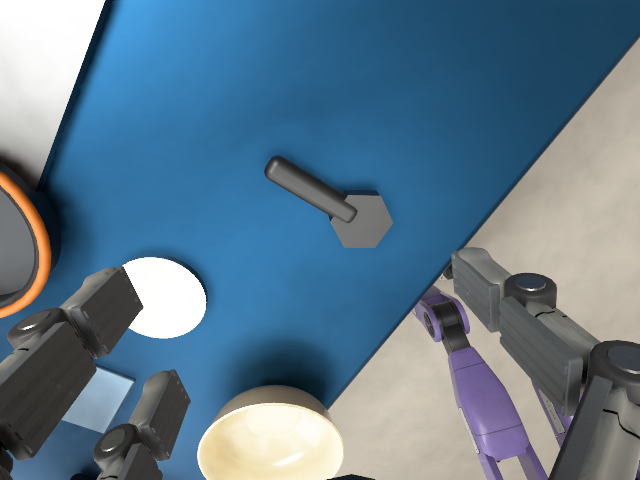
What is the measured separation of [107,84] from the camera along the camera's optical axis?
27.0cm

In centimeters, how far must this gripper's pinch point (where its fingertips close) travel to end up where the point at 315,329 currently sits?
23.0

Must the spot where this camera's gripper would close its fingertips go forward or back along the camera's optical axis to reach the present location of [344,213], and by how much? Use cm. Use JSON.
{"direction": "forward", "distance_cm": 14.9}

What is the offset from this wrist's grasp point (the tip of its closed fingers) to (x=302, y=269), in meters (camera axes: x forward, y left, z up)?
(0.192, 0.011, -0.001)

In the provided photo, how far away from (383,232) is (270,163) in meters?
0.115

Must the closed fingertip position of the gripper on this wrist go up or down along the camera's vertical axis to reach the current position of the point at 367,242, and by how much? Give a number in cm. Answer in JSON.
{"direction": "up", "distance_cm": 2.6}

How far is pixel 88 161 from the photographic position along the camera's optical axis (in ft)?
0.953

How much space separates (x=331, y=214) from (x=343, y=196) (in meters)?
0.018

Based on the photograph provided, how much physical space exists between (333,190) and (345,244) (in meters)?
0.050

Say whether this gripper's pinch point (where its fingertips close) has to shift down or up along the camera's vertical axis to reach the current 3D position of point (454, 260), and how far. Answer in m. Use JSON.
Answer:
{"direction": "up", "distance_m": 0.020}

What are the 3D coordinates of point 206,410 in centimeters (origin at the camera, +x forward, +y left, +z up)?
(40.5, 13.1, -19.6)

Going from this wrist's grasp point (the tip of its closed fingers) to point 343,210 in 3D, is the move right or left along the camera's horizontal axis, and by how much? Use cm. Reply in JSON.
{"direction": "right", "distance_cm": 2.6}

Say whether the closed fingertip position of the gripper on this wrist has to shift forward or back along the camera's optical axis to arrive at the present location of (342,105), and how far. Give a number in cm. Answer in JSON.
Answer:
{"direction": "forward", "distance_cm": 13.6}

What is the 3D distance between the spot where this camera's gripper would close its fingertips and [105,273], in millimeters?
78

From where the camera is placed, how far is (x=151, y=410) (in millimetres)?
138

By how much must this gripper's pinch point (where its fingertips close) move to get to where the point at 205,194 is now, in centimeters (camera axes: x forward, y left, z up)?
(15.7, 9.4, 6.8)

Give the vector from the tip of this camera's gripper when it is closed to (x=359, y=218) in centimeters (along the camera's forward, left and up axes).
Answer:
(15.4, -4.1, 4.7)

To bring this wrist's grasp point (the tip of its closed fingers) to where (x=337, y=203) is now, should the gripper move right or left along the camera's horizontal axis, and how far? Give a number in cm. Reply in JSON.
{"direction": "right", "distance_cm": 2.1}

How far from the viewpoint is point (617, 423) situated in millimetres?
72

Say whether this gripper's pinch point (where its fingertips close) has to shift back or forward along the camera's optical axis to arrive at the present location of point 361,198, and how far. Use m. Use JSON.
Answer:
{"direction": "forward", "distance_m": 0.147}
